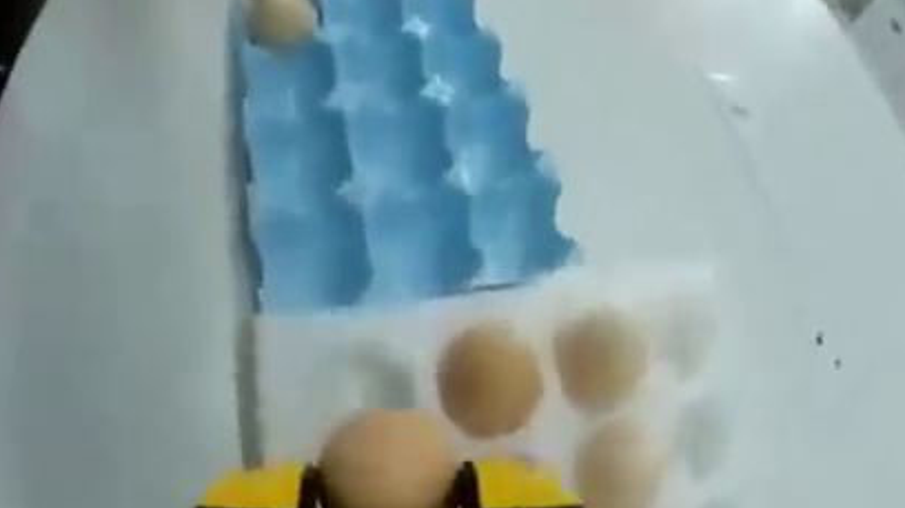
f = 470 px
(1) A puck slides from the smooth brown egg @ x=602, y=353 horizontally toward the left border of the image. Will it go over the image's central vertical line?
Solution: yes
(2) Sweeping your eyes across from the left edge, would the smooth brown egg @ x=602, y=353 be seen before or after the midpoint?
Solution: after
